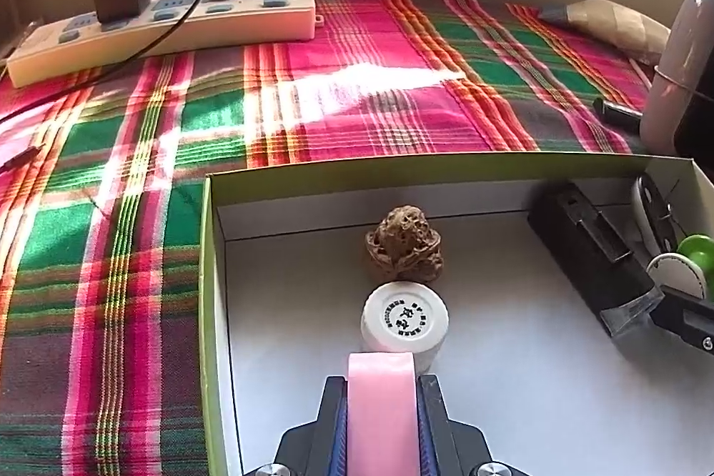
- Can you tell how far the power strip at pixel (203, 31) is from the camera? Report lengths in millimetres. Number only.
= 259
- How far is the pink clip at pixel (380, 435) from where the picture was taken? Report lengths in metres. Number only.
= 0.103
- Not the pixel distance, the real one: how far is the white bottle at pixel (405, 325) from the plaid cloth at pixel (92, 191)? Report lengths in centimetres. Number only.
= 16.3
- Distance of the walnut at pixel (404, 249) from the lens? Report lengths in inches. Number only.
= 5.5
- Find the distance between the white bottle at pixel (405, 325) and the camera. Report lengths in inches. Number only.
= 5.2
